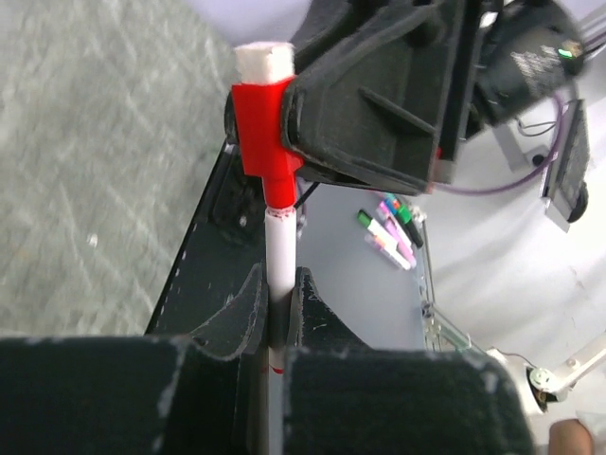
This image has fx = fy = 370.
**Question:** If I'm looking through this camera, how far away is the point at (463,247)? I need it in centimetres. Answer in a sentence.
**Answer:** In camera coordinates, the point at (463,247) has a depth of 112.9 centimeters.

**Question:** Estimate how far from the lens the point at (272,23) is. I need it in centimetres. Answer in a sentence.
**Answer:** Along the camera's viewing axis, the point at (272,23) is 61.9 centimeters out.

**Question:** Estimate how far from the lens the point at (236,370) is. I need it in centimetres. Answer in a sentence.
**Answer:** The photo places the point at (236,370) at a depth of 4.4 centimeters.

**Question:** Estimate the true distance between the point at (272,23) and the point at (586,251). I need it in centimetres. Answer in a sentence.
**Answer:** Going straight from the point at (272,23) to the point at (586,251) covers 111.0 centimeters.

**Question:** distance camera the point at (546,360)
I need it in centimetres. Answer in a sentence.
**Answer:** The distance between the lens and the point at (546,360) is 162.1 centimeters.

